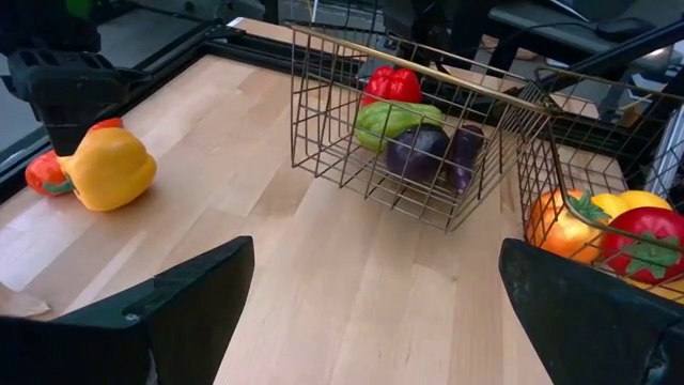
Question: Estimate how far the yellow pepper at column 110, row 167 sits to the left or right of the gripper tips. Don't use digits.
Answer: twenty-four centimetres left

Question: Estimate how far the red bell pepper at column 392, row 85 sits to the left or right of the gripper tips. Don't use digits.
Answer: four centimetres right

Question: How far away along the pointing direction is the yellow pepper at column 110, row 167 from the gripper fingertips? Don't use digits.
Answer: twenty-three centimetres

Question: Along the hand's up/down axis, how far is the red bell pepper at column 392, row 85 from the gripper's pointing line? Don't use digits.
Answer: four centimetres up

